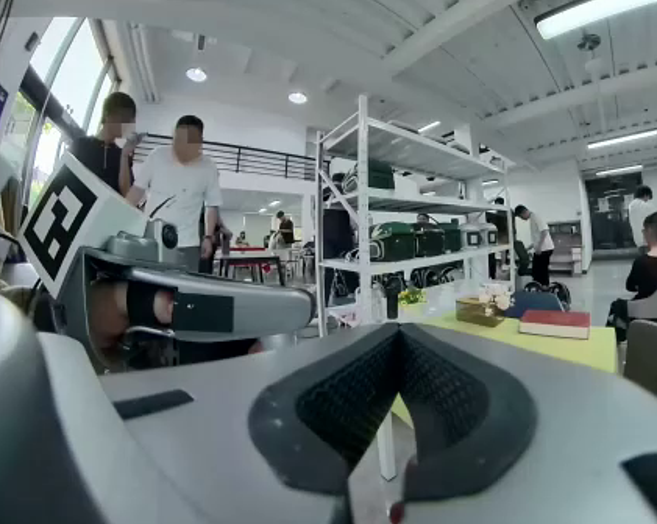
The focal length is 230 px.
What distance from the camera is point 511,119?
2104mm

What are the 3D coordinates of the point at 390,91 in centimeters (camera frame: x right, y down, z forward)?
(53.9, -169.1, 188.3)

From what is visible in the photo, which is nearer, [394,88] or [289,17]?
[289,17]

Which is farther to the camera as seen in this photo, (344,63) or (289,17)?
(344,63)

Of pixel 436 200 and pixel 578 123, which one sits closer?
pixel 436 200

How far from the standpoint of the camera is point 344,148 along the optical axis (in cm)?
161.2

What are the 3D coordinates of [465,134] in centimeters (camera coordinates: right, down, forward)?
(170.4, -160.9, 234.1)

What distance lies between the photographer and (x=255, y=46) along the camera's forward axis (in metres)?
1.389

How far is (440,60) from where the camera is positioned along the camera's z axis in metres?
1.547

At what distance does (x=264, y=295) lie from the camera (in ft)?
0.445

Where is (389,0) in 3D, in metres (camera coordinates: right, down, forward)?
(0.294, -1.870, 1.022)

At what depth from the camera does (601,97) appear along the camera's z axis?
1023 millimetres

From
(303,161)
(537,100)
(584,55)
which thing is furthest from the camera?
(303,161)

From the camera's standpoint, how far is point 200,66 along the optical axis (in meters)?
4.167

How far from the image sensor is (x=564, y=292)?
81.21 inches

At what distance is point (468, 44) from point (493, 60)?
0.365m

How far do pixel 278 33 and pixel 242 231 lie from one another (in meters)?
7.852

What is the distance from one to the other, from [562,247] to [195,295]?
616.6 centimetres

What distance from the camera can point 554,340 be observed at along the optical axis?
23.48 inches

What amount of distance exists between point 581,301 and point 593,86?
302.2 centimetres

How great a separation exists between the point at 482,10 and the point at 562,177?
16.213 ft

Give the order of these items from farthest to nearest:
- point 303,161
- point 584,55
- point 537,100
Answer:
point 303,161, point 537,100, point 584,55

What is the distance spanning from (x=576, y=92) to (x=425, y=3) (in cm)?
219.8
